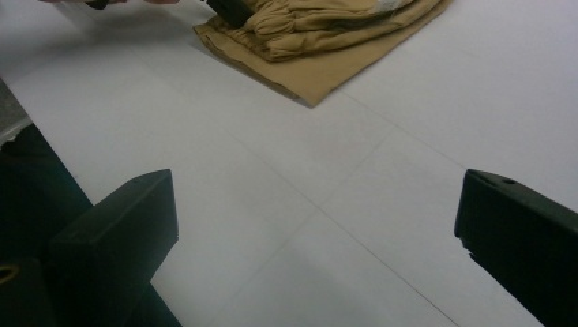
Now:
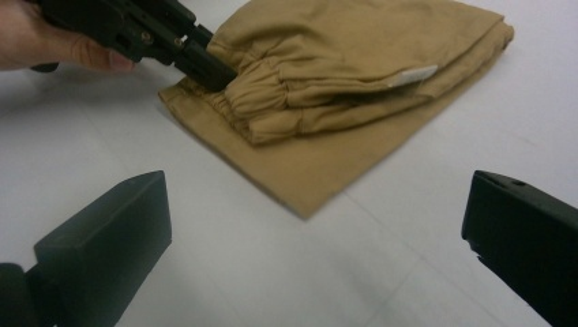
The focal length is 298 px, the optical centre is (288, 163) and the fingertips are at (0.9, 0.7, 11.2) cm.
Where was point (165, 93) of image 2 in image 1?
[198, 27]
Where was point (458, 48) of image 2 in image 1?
out of view
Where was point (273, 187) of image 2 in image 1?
[287, 86]
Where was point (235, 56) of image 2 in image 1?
out of view
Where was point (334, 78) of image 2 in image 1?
[329, 8]
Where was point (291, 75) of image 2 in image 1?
[298, 6]
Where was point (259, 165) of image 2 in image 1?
[276, 73]
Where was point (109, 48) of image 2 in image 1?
out of view
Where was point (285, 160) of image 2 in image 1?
[295, 70]
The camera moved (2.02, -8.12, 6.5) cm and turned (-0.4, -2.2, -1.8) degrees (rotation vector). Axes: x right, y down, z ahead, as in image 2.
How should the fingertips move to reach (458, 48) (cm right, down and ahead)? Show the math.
Match in image 1: out of view, so can't triangulate
Estimated depth ≈ 20.7 cm
Right of the camera ≈ 12.0 cm
Down from the camera ≈ -8.0 cm
Offset = (right, down, depth) - fingertips = (12.0, -8.0, 20.7) - (0.9, 0.7, 11.2) = (11.1, -8.7, 9.5) cm
Is that point where the fingertips would close? no
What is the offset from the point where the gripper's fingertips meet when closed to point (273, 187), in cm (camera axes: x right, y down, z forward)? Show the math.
Match in image 1: (287, 86)
Lens distortion: small
Without the rotation = (287, 86) rotated by (0.4, 2.2, 1.8) degrees = (301, 84)
Disparity in y = 84 - 187 = -103 px
Pixels from centre = 84 - 163 = -79 px
Depth = (focal length * move down - pixels from centre * move ahead) / disparity = (298 * (-8.12) - (-79) * 6.5) / (-103) = (-2419.76 - (-513.5)) / (-103) = -1906.26 / (-103) = 18.5 cm
Right of the camera = (x - centre x) * depth / focal length = (273 - 288) * 18.5 / 298 = -0.9 cm
Down from the camera = (y - centre y) * depth / focal length = (187 - 163) * 18.5 / 298 = 1.5 cm
Offset = (right, down, depth) - fingertips = (-0.9, 1.5, 18.5) - (0.9, 0.7, 11.2) = (-1.8, 0.8, 7.3) cm
Is that point where the fingertips would close? no
